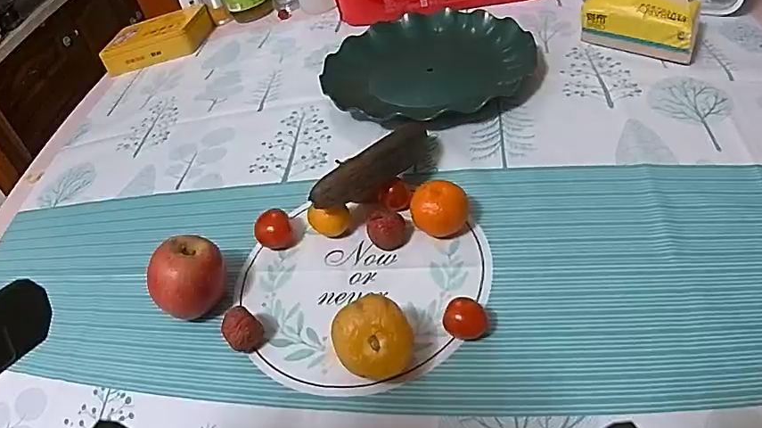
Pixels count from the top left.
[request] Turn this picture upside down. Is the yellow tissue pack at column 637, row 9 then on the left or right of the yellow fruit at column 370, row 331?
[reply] left
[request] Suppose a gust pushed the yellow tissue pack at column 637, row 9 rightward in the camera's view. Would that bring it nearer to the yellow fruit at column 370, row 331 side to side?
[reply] no
